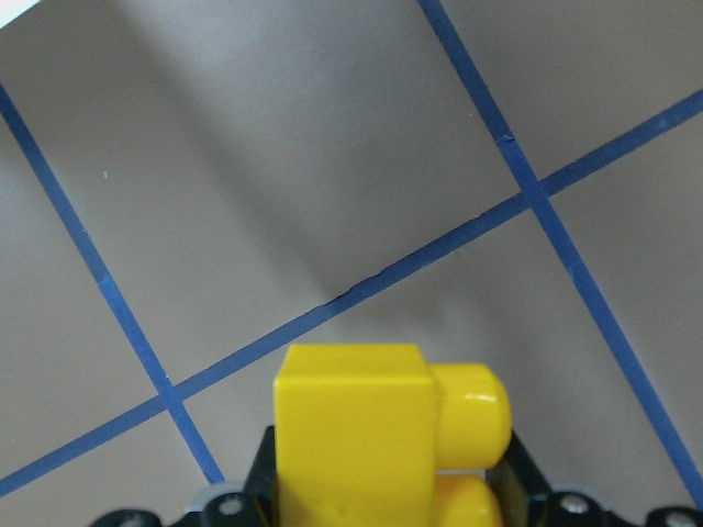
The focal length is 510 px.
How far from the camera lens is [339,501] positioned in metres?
0.120

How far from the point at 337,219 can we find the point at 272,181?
0.043 metres

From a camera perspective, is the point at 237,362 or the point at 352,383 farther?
the point at 237,362

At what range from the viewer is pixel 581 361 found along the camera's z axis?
0.279 m

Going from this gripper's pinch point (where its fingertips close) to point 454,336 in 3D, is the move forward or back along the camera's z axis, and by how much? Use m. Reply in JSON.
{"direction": "forward", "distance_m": 0.124}

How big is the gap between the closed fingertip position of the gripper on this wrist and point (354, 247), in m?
0.144

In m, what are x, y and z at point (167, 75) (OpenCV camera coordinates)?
(-0.107, -0.109, 0.291)

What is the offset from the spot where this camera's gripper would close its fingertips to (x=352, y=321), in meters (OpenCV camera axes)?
(-0.014, -0.026, 0.130)

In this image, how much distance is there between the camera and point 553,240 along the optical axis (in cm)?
27.6

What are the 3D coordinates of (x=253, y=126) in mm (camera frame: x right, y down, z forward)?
(-57, -78, 288)

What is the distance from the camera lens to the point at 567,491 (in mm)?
117

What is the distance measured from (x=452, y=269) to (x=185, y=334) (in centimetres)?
15.9

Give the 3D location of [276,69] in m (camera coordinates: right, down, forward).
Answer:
(-0.044, -0.109, 0.284)

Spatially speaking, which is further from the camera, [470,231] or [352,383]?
[470,231]

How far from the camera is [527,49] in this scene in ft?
0.889

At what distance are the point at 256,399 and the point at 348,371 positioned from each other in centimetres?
19.1

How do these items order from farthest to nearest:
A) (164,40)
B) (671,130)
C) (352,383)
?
(164,40), (671,130), (352,383)

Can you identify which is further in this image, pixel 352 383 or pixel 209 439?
pixel 209 439

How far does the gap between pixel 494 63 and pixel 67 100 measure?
0.803ft

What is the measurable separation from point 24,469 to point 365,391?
0.988ft

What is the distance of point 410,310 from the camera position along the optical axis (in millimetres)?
286

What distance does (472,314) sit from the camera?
0.283 m

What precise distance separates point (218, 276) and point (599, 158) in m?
0.220

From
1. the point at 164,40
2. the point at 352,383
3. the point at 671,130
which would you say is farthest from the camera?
the point at 164,40

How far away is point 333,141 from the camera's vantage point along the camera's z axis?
0.932 ft

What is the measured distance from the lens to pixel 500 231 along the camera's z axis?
10.96 inches

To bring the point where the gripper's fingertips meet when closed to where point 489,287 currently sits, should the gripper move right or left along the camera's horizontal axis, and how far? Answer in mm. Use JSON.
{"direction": "right", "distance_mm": 62}
